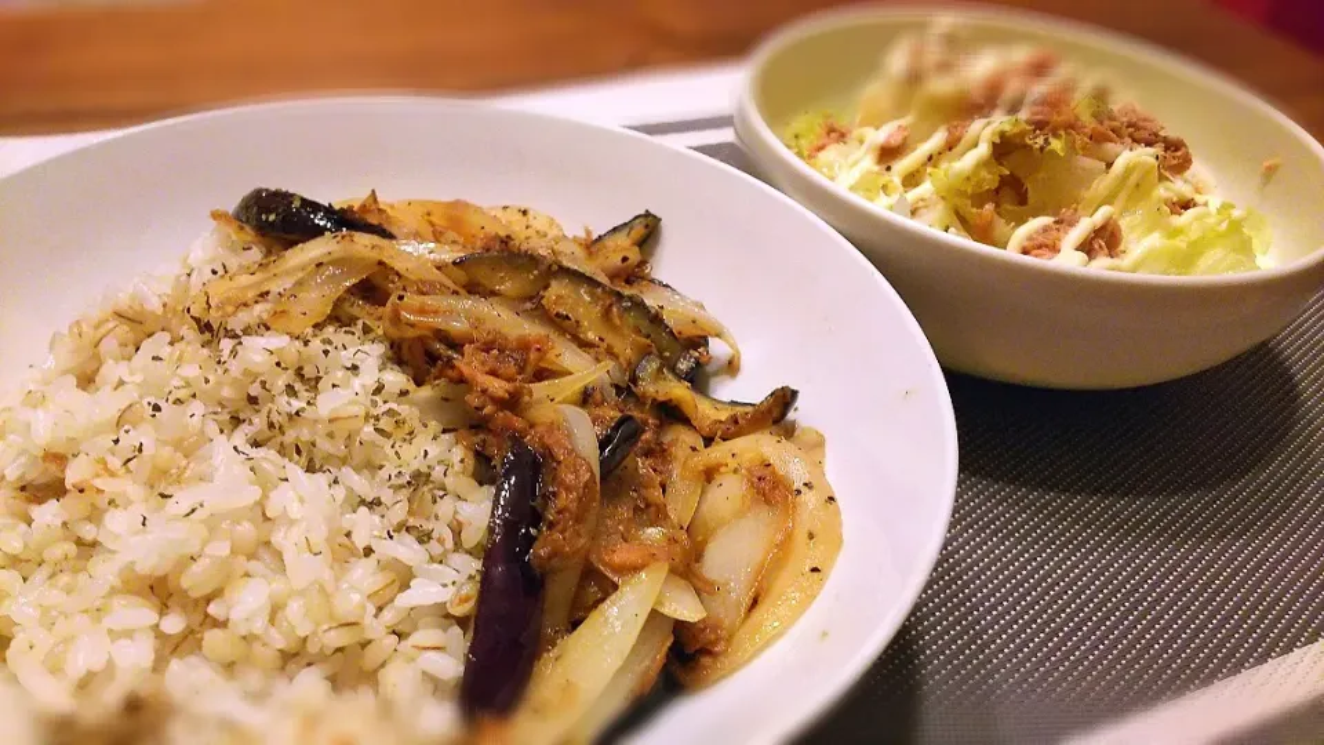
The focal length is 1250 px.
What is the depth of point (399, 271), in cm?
26.2
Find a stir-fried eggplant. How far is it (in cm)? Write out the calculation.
Location: (506, 592)
Edges: (493, 713), (523, 443)
Size in the image = √((523 - 493)² + (713 - 443)²) = 272 px
Actual size ≈ 4.5 cm
Depth = focal length · actual size / size in the image = 1250 · 4.5 / 272 = 20.7 cm
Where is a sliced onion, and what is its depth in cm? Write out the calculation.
Location: (790, 560)
Edges: (738, 668), (801, 450)
Size in the image = √((801 - 738)² + (668 - 450)²) = 227 px
Actual size ≈ 4.1 cm
Depth = focal length · actual size / size in the image = 1250 · 4.1 / 227 = 22.6 cm
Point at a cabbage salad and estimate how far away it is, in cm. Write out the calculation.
Location: (1029, 163)
Edges: (793, 122), (1265, 237)
Size in the image = √((1265 - 793)² + (237 - 122)²) = 486 px
Actual size ≈ 11.4 cm
Depth = focal length · actual size / size in the image = 1250 · 11.4 / 486 = 29.3 cm
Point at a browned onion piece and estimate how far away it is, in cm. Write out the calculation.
Location: (476, 324)
Edges: (388, 305), (595, 360)
Size in the image = √((595 - 388)² + (360 - 305)²) = 214 px
Actual size ≈ 4.4 cm
Depth = focal length · actual size / size in the image = 1250 · 4.4 / 214 = 25.7 cm
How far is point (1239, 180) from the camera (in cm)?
31.2
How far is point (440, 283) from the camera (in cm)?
26.2
